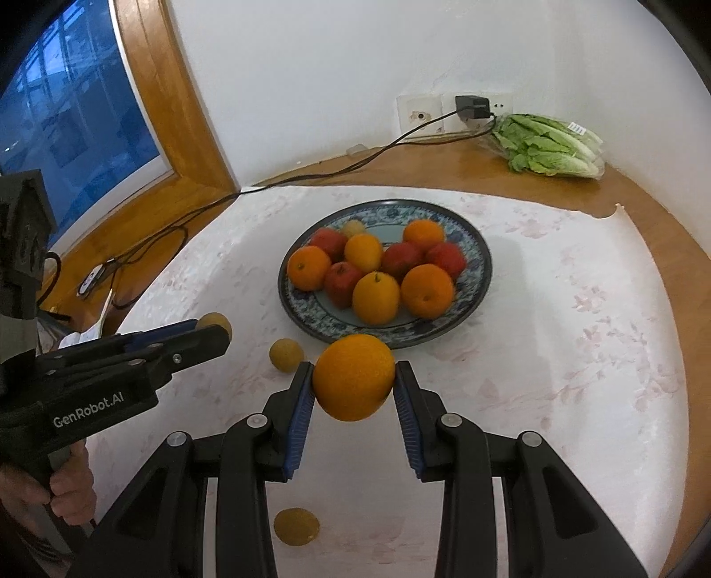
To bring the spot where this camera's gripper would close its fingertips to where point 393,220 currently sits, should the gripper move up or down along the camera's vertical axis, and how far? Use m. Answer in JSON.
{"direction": "up", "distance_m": 0.116}

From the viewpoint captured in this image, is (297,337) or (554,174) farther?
(554,174)

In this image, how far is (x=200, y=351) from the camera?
128 millimetres

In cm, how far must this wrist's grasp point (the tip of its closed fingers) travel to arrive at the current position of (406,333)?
6.0

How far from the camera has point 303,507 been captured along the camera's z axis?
0.406ft

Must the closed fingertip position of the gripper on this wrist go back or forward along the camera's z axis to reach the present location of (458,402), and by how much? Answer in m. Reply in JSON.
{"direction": "forward", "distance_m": 0.021}

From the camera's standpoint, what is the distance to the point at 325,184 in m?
0.389

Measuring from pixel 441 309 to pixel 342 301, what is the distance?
2.78 inches

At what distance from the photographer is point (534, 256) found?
0.208 metres

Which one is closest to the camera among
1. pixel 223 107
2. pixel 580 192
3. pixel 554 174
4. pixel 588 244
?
pixel 588 244

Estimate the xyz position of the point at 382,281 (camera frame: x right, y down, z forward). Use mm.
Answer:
(17, -11, 174)

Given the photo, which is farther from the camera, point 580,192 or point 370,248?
point 580,192

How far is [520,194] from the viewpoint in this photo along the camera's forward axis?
0.288 metres

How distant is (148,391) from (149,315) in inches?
9.99

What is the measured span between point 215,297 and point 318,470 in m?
0.199

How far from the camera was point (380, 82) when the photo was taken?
0.373m

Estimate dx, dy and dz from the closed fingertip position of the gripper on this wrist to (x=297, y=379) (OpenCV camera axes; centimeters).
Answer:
(-2.4, -0.5, -2.7)

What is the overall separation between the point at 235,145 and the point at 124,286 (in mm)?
320

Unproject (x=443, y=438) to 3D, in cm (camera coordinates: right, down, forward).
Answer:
(2.6, 4.2, 7.3)

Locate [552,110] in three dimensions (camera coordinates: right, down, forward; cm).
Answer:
(47.3, -45.4, 41.2)

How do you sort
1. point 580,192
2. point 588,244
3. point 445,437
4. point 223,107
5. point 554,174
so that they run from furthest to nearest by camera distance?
point 223,107 → point 554,174 → point 580,192 → point 588,244 → point 445,437

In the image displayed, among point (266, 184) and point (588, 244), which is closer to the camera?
point (588, 244)

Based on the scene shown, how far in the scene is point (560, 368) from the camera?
14.2 cm

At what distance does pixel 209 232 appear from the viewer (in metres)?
0.355

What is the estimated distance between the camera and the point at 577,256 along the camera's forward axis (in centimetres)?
19.6

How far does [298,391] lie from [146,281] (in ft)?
1.265

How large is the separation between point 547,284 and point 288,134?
1.503 feet
